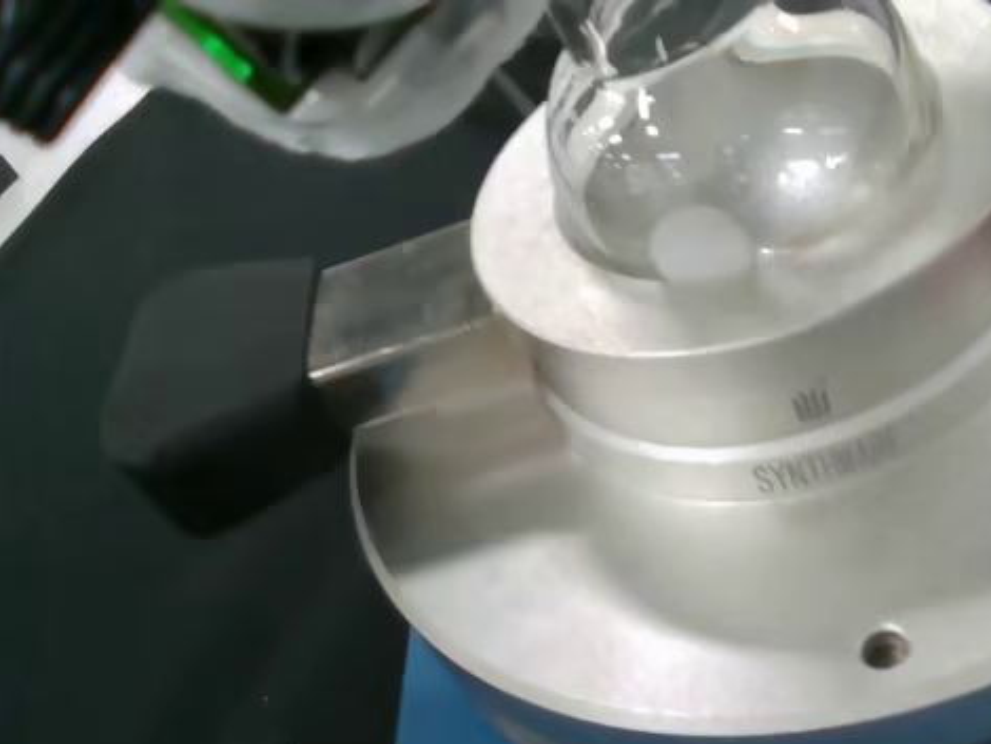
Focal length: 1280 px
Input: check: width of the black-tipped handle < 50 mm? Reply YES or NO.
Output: YES
